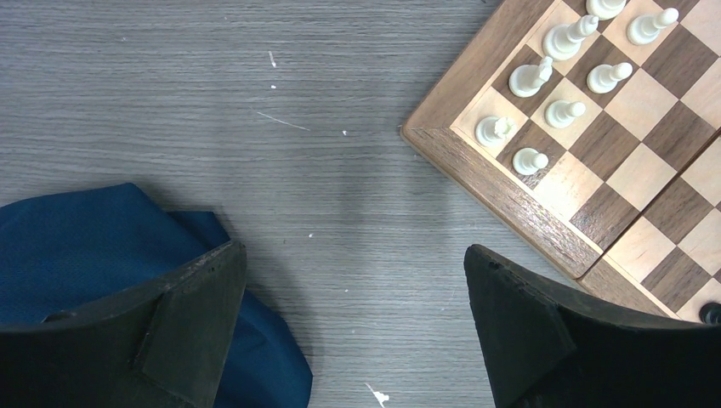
tool tip to the blue cloth located at (91,241) - 0.157 metres
the small wooden chessboard located at (614,212) along-axis offset from the gripper tips - 0.055 metres
lateral correction for the small wooden chessboard located at (614,212) - right
